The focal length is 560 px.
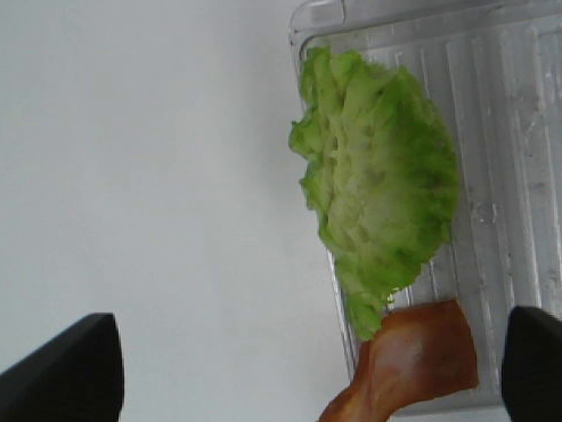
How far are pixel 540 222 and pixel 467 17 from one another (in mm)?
95

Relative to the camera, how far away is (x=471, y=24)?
0.237 m

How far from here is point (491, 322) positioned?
0.836 feet

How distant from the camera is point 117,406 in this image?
119 millimetres

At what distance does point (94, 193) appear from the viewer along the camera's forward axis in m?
0.276

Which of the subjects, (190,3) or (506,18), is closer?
(506,18)

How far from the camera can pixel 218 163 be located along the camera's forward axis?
0.866 feet

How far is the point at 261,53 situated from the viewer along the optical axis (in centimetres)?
25.3

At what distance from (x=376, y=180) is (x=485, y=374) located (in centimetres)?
10.7

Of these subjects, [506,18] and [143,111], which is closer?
[506,18]

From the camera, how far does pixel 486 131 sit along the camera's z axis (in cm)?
24.2

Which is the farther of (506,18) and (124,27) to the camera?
(124,27)

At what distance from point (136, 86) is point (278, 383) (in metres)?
0.157

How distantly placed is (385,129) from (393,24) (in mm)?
48

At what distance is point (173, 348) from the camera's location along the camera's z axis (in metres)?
0.284

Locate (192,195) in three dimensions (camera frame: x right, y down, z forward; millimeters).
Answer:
(-42, -7, 269)

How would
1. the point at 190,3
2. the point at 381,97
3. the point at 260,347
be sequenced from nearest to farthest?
the point at 381,97 → the point at 190,3 → the point at 260,347

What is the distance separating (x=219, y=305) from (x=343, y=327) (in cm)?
6.1

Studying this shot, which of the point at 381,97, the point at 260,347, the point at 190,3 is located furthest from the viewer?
the point at 260,347

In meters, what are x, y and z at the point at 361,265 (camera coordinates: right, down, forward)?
(0.033, 0.022, 0.231)

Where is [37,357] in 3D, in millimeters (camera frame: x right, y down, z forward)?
(-42, 25, 100)

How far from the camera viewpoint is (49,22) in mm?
267
